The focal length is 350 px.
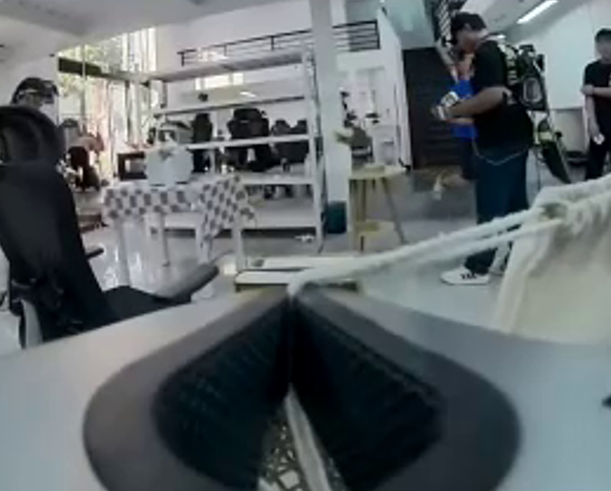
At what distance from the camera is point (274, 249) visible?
10.998 ft

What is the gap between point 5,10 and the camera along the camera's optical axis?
8.425 feet

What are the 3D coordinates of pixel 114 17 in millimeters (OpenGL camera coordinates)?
(-2486, 2733, -3488)

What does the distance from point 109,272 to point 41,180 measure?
247.9 centimetres

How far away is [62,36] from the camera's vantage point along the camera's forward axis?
345.3cm

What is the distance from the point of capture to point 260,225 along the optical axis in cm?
358.7

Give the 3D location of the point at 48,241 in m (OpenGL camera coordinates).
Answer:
(-0.613, -0.030, -0.765)

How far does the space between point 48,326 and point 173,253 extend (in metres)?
2.584

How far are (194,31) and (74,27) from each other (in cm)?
174.5

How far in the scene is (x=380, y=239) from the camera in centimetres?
326.7

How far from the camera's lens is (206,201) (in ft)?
7.495

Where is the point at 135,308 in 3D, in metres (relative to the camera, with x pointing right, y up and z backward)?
(-0.602, -0.252, -1.266)

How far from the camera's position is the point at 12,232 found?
80.1cm

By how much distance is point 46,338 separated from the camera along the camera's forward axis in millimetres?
863

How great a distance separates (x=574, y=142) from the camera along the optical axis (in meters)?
4.120
